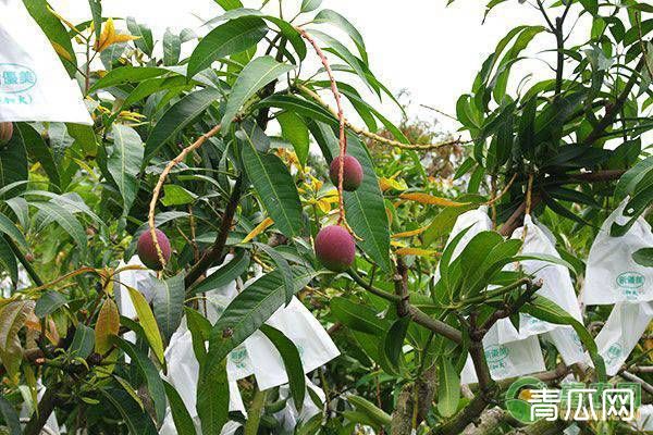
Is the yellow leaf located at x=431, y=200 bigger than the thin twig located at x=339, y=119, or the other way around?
The thin twig is physically larger.
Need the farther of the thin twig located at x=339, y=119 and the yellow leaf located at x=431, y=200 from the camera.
The yellow leaf is the more distant one.
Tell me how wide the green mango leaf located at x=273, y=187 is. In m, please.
Maybe 0.07 metres.
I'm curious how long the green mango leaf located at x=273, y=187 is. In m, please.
Probably 0.21 metres.
